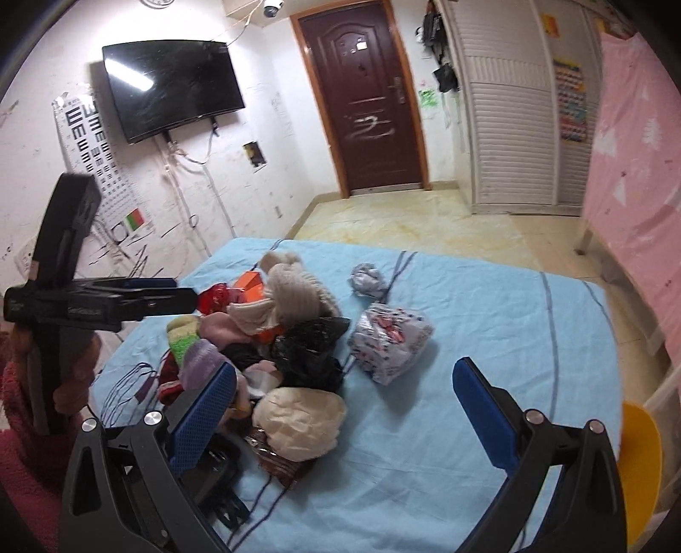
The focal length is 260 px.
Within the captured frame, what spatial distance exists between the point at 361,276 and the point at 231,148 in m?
1.56

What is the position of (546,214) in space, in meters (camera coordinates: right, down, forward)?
(1.663, -0.617, 1.579)

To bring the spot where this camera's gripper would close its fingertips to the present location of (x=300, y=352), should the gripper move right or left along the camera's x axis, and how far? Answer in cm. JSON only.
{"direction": "left", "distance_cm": 2.7}

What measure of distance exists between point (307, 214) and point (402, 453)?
2454 millimetres

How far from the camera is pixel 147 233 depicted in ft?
2.81

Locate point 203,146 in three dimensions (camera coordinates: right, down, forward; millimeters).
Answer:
(-754, -781, 1115)

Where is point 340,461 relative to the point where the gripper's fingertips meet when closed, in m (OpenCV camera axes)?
(-0.002, 0.076, 0.015)

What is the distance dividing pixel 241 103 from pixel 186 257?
1.07 metres

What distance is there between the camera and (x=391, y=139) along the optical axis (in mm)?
2109

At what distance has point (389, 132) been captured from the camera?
6.786 ft

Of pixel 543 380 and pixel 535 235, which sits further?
pixel 535 235

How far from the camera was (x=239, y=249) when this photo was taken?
41.6cm

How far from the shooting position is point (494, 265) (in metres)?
0.25

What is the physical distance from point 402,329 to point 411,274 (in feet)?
0.33

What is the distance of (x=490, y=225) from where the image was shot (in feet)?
5.33

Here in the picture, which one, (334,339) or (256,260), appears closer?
(334,339)

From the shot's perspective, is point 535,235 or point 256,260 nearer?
point 256,260

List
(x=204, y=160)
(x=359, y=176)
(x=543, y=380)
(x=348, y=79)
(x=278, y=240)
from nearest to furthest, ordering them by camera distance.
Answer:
(x=543, y=380), (x=278, y=240), (x=204, y=160), (x=348, y=79), (x=359, y=176)

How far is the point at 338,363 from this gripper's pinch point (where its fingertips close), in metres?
0.06

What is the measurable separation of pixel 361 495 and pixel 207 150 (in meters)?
1.56

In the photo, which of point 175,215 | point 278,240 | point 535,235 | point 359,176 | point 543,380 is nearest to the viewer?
point 543,380

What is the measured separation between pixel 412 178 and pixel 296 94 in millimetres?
1389

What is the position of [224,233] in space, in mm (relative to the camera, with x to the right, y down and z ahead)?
(-659, -318, 1343)

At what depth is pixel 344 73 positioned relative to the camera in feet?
5.72

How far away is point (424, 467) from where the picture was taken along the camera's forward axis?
0.13m

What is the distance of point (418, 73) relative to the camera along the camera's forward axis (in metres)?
1.59

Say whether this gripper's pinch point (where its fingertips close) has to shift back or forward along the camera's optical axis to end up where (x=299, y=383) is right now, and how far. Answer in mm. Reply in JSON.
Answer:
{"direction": "forward", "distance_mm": 46}
